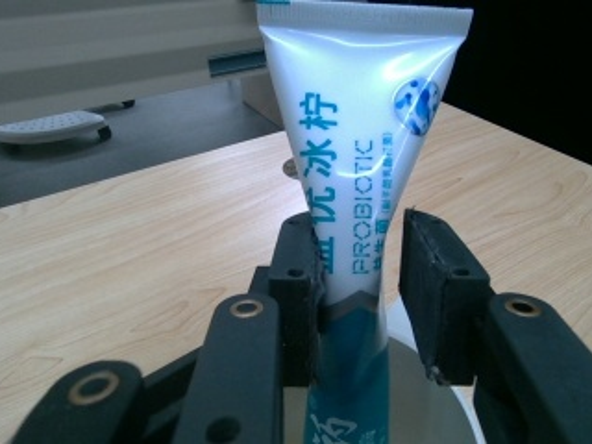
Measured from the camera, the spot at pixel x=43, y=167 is 164 centimetres away.
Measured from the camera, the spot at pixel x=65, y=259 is 30 centimetres away.
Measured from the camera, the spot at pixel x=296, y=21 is 8 centimetres away.
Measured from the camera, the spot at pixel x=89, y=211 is 35 centimetres away.
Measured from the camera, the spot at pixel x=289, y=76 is 8 centimetres away.
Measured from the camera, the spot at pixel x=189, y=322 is 25 centimetres away.
